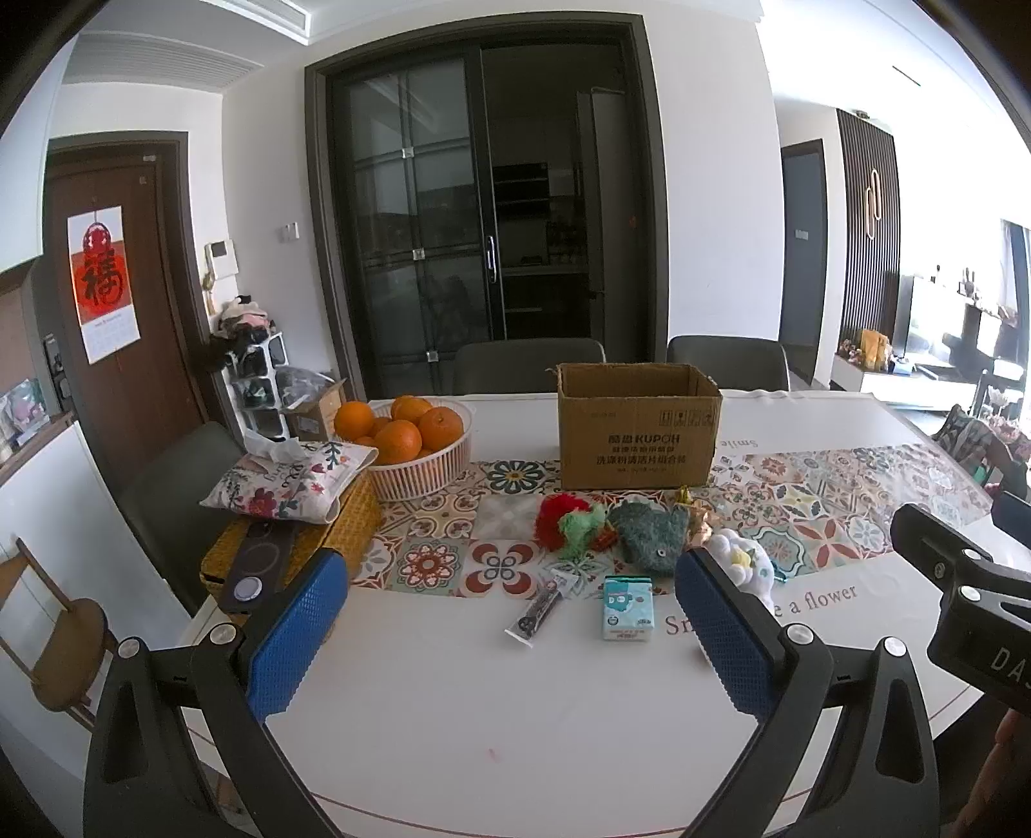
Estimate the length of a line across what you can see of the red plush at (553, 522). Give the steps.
True span ≈ 7.1 cm
Edge pixels: (539, 542), (572, 496)
Span in pixels = √((572 − 539)² + (542 − 496)²) = 57 px
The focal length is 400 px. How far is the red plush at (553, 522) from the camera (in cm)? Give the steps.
Depth = focal length × true span ÷ span in pixels = 400 × 7.1 ÷ 57 = 49.8 cm
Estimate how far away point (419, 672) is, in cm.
34.3
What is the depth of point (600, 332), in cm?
188.8
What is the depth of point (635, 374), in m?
0.632
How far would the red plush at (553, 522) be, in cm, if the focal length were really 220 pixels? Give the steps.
Depth = focal length × true span ÷ span in pixels = 220 × 7.1 ÷ 57 = 27.4 cm
